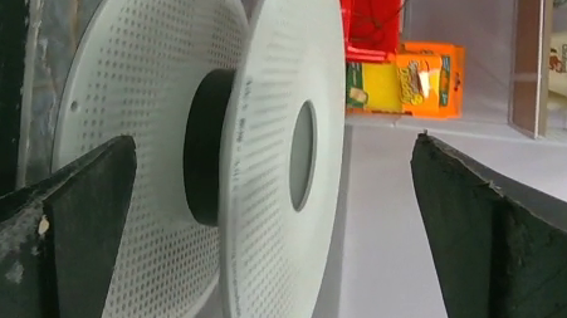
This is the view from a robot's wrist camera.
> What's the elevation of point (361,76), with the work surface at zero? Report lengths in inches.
About 1.3 inches.
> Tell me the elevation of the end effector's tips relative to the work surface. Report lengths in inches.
About 3.1 inches.
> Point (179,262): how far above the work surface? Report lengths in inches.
About 0.0 inches.
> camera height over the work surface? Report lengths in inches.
About 4.8 inches.
